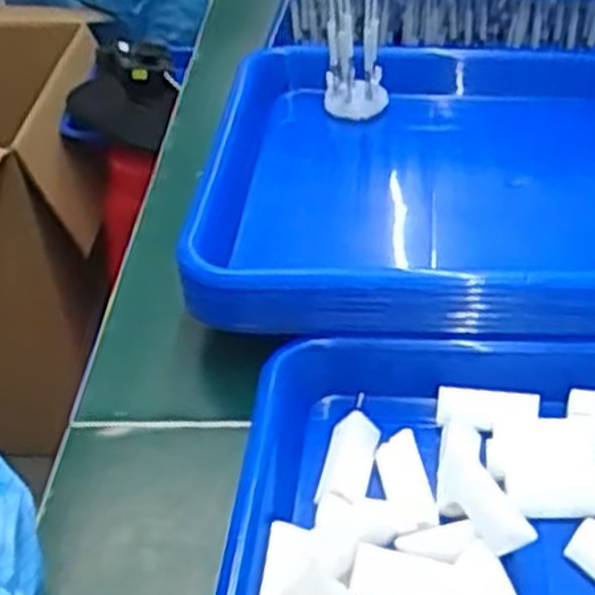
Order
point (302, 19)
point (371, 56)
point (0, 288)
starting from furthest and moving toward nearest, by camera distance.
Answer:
point (0, 288)
point (302, 19)
point (371, 56)

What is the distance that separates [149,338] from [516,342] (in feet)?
0.611

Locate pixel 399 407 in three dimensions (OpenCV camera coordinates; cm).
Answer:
(4.8, 5.2, 43.4)

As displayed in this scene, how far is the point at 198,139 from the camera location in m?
0.649

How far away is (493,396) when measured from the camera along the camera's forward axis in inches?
16.25

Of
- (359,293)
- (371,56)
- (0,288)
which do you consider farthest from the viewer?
(0,288)

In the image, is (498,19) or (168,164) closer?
(168,164)

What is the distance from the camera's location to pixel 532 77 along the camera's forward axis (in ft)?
1.956

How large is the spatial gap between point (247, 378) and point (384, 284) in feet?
0.269

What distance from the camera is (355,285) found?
1.392ft

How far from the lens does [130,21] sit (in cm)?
149.1

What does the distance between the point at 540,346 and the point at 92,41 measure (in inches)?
42.21

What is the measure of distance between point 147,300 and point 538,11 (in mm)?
379

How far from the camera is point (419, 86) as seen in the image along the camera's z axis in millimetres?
618

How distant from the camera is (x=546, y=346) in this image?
1.390ft

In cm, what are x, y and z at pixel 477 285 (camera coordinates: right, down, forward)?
(8.2, -0.5, 41.8)

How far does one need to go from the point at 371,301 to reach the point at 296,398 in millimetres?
57

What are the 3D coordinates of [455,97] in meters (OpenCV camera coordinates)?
(0.103, -0.129, 0.613)

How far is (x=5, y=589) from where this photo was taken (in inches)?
10.68

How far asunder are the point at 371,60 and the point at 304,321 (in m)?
0.215

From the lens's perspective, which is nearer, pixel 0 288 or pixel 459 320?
pixel 459 320

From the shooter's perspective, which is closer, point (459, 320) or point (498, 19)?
point (459, 320)

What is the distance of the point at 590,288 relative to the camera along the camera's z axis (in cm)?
40.8
